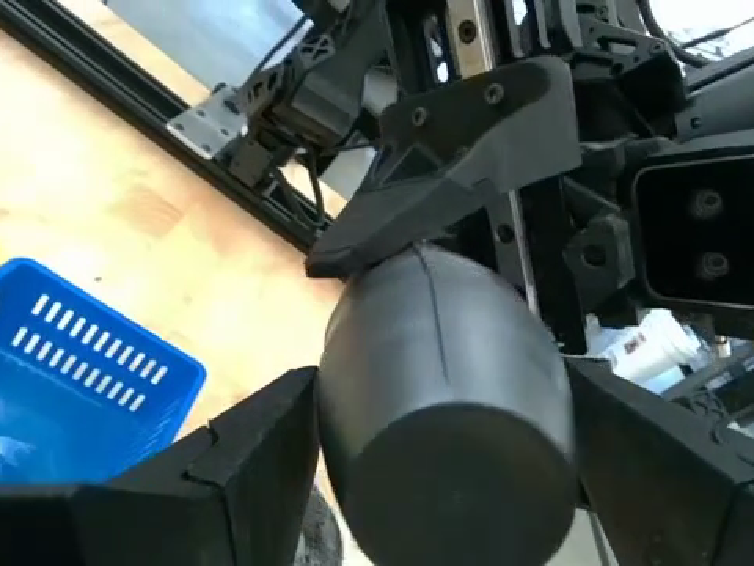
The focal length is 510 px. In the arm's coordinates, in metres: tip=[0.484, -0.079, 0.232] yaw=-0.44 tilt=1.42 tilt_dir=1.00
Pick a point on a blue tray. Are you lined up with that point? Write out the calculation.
Blue tray: at (40, 393)
Going straight down, the gripper lands: below the image
Offset right in the image: about -0.074 m
Offset up in the image: about 0.117 m
Image right, in the arm's axes = (cos(yaw), sin(yaw)) = (cos(-0.44), sin(-0.44)) = (0.905, -0.426)
Image up, in the arm's axes = (-sin(yaw), cos(yaw)) = (0.426, 0.905)
Move = offset right * image right + offset up * image up = -0.074 * (0.905, -0.426) + 0.117 * (0.426, 0.905) = (-0.017, 0.137) m
New position = tip + move = (0.484, -0.079) + (-0.017, 0.137) = (0.467, 0.058) m
Distance to move = sqrt((-0.017)^2 + 0.137^2) = 0.138 m
Lined up (within 0.02 m)? 0.138 >= 0.02, so no
